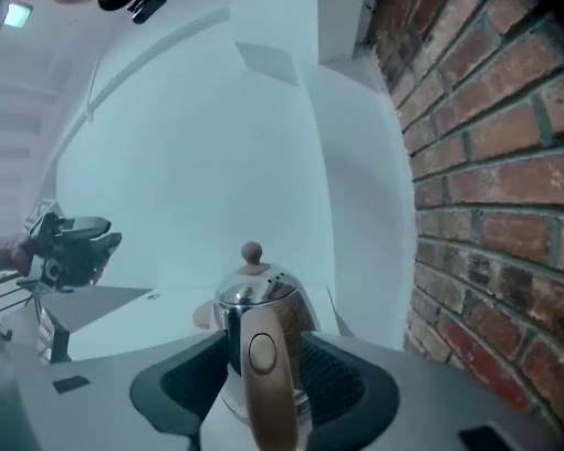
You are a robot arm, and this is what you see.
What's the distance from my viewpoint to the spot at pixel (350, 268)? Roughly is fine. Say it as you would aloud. Three hundred seventy-two millimetres.
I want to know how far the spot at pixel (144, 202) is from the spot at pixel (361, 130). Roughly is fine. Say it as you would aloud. Eight hundred fifty-one millimetres.
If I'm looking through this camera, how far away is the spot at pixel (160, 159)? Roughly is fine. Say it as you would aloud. Five hundred ninety-two millimetres.
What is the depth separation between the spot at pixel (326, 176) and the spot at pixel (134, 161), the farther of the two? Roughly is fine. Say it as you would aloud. Two hundred thirty-eight millimetres.
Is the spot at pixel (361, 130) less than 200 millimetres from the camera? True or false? False.
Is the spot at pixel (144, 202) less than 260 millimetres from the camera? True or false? False.
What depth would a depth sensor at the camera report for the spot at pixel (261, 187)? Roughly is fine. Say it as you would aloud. Five hundred forty-five millimetres.
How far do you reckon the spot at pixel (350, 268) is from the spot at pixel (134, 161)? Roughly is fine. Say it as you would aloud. Nine hundred ninety-four millimetres.
